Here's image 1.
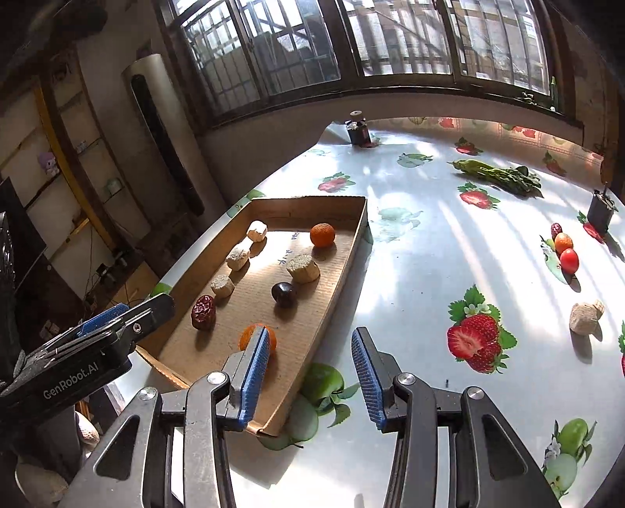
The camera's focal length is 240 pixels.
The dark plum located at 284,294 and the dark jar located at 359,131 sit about 21 inches from each other.
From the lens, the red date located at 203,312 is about 10 inches away.
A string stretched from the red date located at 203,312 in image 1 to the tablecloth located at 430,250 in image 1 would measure 11 inches.
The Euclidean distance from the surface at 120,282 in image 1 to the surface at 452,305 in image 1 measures 70 inches.
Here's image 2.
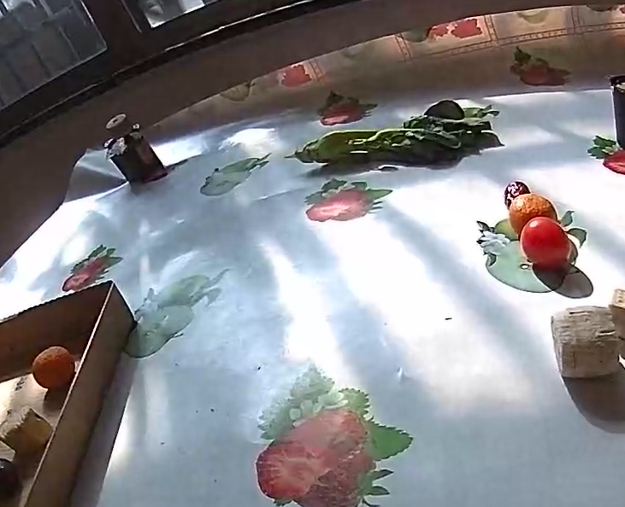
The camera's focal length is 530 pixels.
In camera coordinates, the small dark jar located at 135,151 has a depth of 27 inches.
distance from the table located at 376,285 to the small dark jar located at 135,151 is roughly 19 inches
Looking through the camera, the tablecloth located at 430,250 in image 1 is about 10 inches away.
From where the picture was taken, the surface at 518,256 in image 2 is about 13 inches away.
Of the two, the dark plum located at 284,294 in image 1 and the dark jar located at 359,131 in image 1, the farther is the dark jar.
